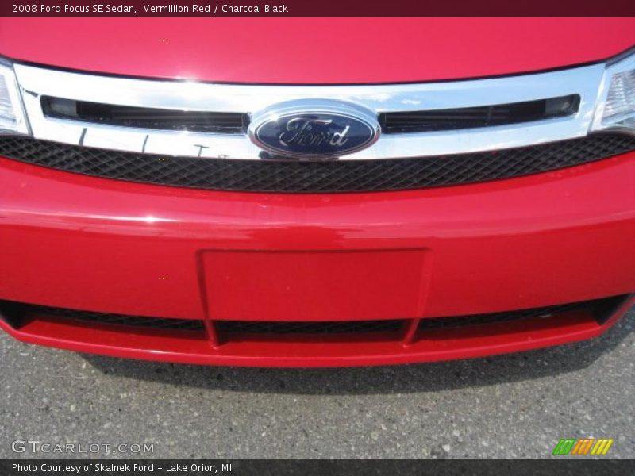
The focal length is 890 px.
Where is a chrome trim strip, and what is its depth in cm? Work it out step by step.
Pixel: (272, 96)
Edge pixels: (26, 112), (594, 108)
Span in pixels = √((594 - 26)² + (112 - 108)²) = 568 px
Physical span ≈ 76.3 cm
Depth = focal length · physical span / span in pixels = 890 · 76.3 / 568 = 119.6 cm
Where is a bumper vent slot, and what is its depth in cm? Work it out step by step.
Pixel: (530, 313)
Edge pixels: (417, 328), (624, 299)
Span in pixels = √((624 - 417)² + (328 - 299)²) = 209 px
Physical span ≈ 33.4 cm
Depth = focal length · physical span / span in pixels = 890 · 33.4 / 209 = 142.2 cm
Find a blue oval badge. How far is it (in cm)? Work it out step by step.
Pixel: (313, 128)
Edge pixels: (248, 130), (379, 128)
Span in pixels = √((379 - 248)² + (130 - 128)²) = 131 px
Physical span ≈ 17.2 cm
Depth = focal length · physical span / span in pixels = 890 · 17.2 / 131 = 116.9 cm
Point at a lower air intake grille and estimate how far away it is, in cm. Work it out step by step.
Pixel: (308, 327)
Edge pixels: (216, 327), (405, 322)
Span in pixels = √((405 - 216)² + (327 - 322)²) = 189 px
Physical span ≈ 29.5 cm
Depth = focal length · physical span / span in pixels = 890 · 29.5 / 189 = 138.9 cm
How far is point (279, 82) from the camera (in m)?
1.170
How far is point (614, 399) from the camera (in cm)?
155.9
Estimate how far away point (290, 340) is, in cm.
138.6
